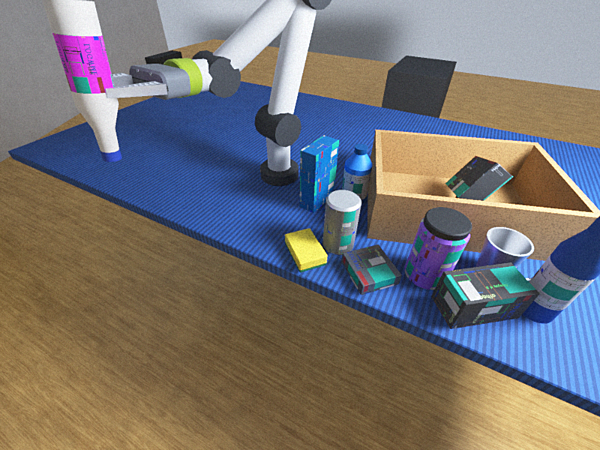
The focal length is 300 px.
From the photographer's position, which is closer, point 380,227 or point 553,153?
point 380,227

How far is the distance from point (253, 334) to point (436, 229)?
0.946m

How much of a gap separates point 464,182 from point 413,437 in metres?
0.826

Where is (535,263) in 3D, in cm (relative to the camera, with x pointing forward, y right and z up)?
(61.7, 47.7, -7.8)

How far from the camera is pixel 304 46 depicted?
2.146 ft

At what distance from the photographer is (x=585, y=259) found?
1.391 feet

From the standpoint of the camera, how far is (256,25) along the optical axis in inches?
24.46

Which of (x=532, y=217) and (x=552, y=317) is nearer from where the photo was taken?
(x=552, y=317)

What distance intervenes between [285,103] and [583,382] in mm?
727

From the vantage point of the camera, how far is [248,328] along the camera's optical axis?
1.243 meters

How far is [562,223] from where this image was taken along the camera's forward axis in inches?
22.06

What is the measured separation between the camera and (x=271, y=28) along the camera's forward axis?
2.058 ft

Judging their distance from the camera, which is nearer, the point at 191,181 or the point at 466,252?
the point at 466,252

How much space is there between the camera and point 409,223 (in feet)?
2.037

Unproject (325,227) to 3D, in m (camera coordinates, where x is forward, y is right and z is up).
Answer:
(0.606, 0.050, -0.005)

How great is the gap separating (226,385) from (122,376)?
0.379 m

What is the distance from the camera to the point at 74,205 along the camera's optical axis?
1.839m
